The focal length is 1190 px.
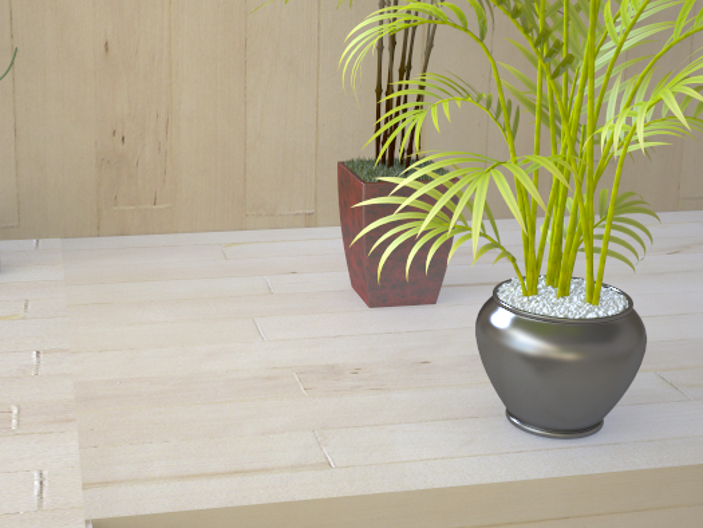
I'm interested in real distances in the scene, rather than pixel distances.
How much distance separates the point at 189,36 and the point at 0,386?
3.61 ft

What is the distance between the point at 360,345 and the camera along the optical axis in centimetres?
221

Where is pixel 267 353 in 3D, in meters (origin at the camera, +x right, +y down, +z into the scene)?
(-0.15, 0.16, 2.15)

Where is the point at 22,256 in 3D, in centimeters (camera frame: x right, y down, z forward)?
(-75, -2, 267)

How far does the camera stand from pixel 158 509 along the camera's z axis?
160 centimetres

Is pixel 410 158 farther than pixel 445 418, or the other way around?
pixel 410 158

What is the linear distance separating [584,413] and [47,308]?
110 centimetres

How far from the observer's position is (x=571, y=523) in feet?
5.80

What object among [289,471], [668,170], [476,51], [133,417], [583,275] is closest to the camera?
[289,471]

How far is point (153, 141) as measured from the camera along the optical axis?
2.81m

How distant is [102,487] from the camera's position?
1.66 meters

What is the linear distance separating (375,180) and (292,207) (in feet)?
2.18

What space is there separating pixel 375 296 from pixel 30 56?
1.00 m

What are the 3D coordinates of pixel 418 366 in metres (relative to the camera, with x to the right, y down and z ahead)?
(0.12, 0.18, 2.12)

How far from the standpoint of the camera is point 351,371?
2.09 m

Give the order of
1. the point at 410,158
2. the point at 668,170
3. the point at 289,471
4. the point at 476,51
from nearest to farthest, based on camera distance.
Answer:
the point at 289,471 < the point at 410,158 < the point at 476,51 < the point at 668,170

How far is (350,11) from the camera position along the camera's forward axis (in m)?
2.84

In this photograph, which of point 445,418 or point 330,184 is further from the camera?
point 330,184

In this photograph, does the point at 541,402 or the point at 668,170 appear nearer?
the point at 541,402

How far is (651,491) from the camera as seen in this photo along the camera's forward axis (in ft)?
5.87

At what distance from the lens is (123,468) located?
1.71m

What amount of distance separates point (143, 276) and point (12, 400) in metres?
0.67

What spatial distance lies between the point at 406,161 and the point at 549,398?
71 centimetres
